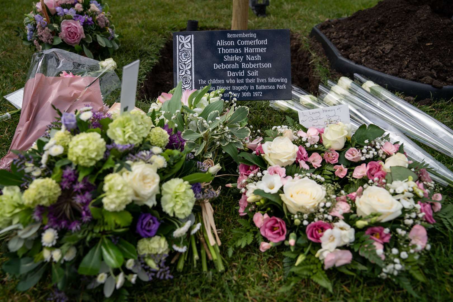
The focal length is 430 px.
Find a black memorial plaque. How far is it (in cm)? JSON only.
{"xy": [234, 62], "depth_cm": 115.0}
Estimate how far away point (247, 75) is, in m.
1.158
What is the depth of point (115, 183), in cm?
65.2
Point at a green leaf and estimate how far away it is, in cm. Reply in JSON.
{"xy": [91, 261], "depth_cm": 68.1}
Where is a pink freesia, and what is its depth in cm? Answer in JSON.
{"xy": [337, 258], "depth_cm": 72.5}
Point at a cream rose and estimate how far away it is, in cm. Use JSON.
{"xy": [302, 195], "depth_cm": 75.9}
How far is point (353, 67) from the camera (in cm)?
131.6
